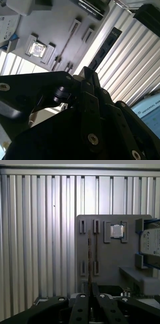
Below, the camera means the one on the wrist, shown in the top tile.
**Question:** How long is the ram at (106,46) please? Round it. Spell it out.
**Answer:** five centimetres

